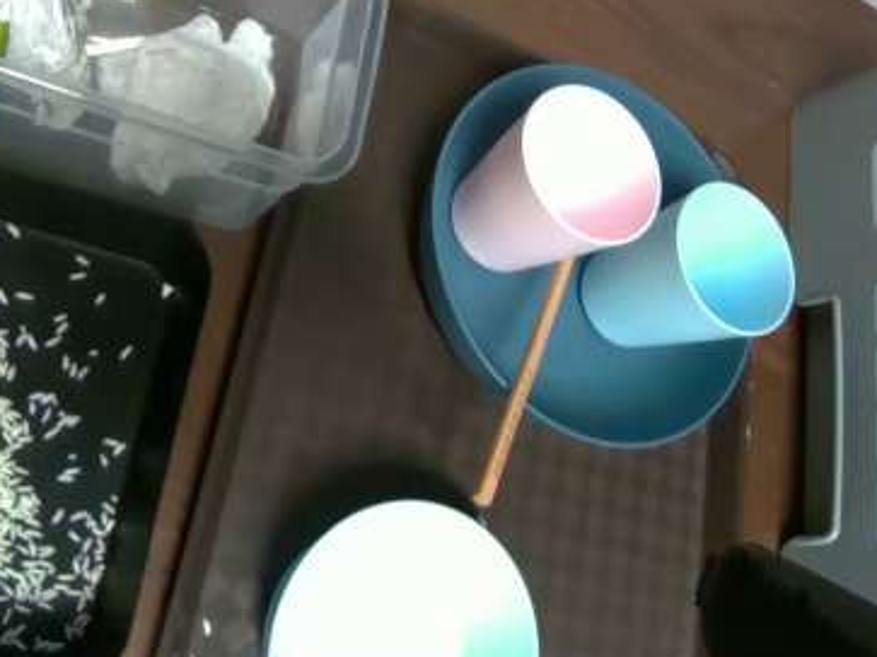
If you measured the pink cup at (556, 196) with a tape, what would you get along its longest side? (in mm)
98
Compared to 150 millimeters, is the pink cup at (556, 196) wider? Yes or no?
No.
Tell me how far it is between the pink cup at (556, 196) and the brown tray at (358, 416). (in mm)
137
Camera-to-brown tray at (358, 416) range? (in mm)
378
